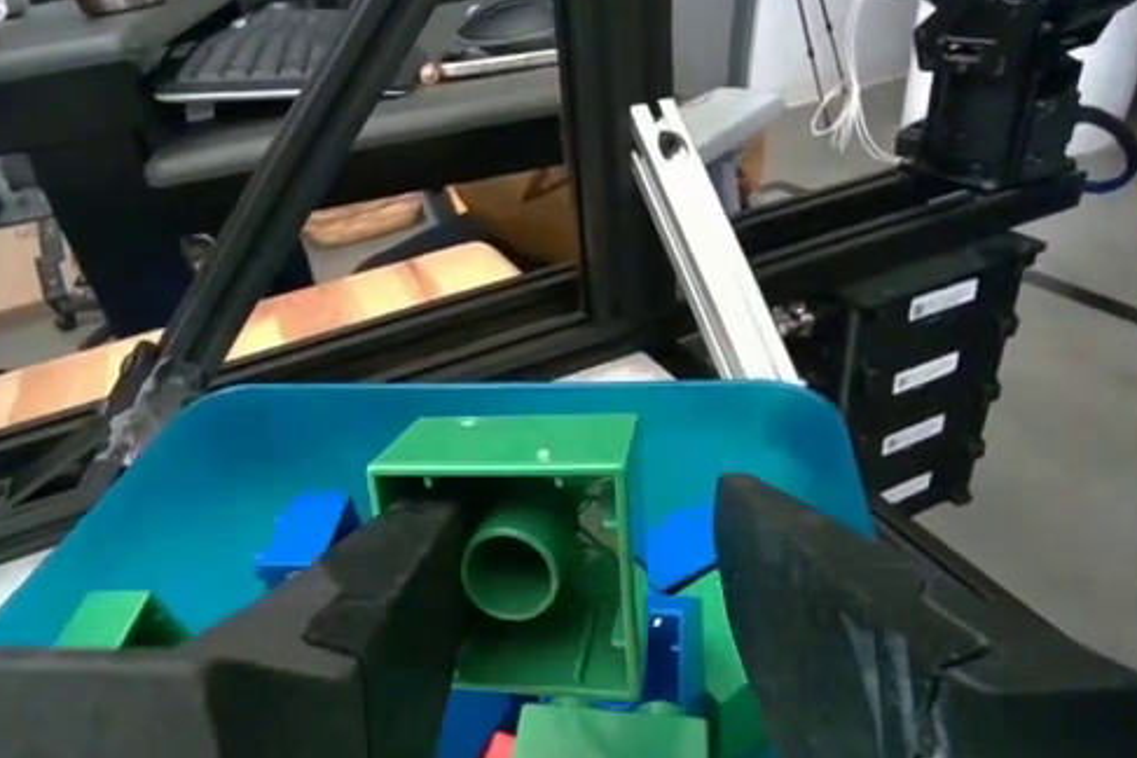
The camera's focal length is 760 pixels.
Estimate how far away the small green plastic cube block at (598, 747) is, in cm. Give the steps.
Physical span ≈ 3.1 cm
Edges: (518, 747), (707, 747)
Span in the image = 707 - 518 = 189 px
Distance = focal length * physical span / span in the image = 760 * 3.1 / 189 = 12.5 cm
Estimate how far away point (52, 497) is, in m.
0.277
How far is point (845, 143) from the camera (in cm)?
268.3
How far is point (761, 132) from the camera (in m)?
0.802
